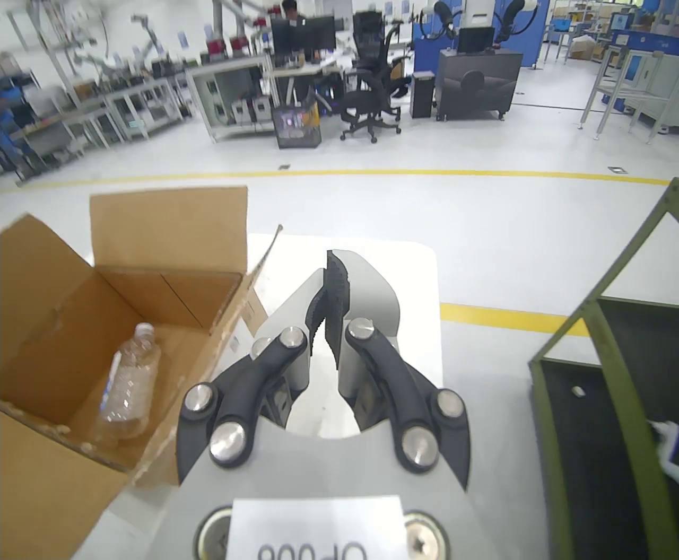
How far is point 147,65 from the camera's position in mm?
3958

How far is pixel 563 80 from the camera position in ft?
12.286

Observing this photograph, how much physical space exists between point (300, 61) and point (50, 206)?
3.218 m

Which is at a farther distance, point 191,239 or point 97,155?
point 97,155

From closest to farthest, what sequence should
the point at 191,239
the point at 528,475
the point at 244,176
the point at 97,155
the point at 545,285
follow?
the point at 191,239
the point at 528,475
the point at 545,285
the point at 244,176
the point at 97,155

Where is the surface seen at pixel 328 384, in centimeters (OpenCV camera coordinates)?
(0.2, 17.2, 39.4)

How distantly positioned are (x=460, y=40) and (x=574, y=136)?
1621 millimetres

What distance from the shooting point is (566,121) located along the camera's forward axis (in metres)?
2.703

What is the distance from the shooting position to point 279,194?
7.109ft

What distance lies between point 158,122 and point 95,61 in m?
1.181

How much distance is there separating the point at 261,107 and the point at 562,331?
3.580m

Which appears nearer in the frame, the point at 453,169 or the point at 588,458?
the point at 588,458

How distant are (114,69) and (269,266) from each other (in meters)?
5.278

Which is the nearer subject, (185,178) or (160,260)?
(160,260)

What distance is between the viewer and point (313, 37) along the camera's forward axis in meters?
2.737

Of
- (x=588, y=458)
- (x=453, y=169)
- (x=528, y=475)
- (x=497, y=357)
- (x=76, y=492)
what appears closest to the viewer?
(x=76, y=492)

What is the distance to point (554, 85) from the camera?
3.626m

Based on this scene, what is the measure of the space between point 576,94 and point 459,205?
3787 mm

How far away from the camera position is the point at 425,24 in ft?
9.868

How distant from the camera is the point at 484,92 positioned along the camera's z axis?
108.17 inches

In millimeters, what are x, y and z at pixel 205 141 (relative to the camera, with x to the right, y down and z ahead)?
(-1697, -1847, 3500)

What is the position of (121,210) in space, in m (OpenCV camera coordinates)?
(-0.329, -0.102, 0.399)

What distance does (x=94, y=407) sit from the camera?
1.352 ft
